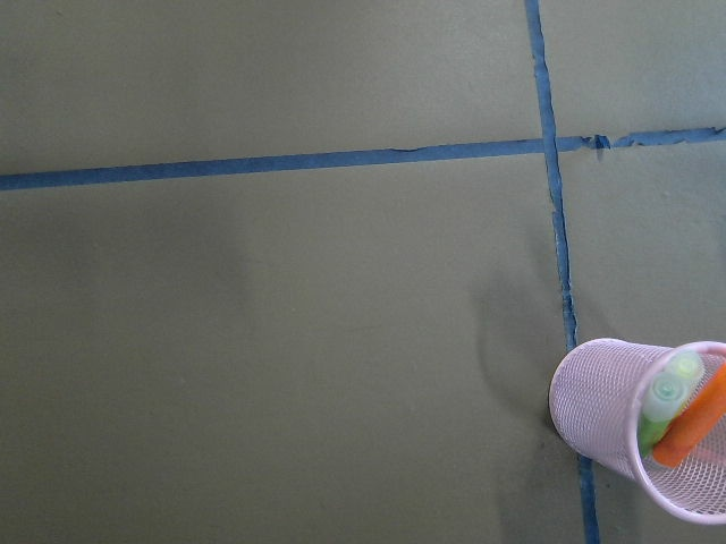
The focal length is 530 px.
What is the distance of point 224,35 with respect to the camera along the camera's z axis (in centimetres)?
35.3

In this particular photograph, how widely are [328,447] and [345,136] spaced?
20.6 cm

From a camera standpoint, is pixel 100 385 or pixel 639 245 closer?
pixel 100 385

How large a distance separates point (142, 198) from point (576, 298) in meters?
0.30

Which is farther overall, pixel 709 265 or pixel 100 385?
pixel 709 265

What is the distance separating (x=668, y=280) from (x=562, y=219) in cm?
8.8

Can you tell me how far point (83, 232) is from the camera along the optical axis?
33.7 cm

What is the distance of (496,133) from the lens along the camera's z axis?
1.197 ft

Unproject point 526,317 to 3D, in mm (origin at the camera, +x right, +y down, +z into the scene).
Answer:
(111, 29, 358)

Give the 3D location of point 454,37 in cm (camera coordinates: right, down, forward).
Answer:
(6.3, -16.5, 36.7)

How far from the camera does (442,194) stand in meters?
0.36

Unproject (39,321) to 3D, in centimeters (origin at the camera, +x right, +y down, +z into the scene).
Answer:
(-20.4, 2.9, 33.1)

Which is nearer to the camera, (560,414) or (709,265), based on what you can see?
(560,414)

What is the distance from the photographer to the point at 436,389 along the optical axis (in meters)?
0.35

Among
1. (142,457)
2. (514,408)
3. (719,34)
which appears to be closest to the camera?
(142,457)

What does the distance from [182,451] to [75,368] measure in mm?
85

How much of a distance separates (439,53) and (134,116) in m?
0.21

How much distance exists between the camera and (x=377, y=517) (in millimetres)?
340

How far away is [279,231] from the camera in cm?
34.8

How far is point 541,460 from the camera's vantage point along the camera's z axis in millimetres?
353

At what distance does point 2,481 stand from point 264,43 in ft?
1.07

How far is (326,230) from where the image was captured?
35.0 centimetres

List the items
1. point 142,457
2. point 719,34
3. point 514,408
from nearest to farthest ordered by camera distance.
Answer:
1. point 142,457
2. point 514,408
3. point 719,34
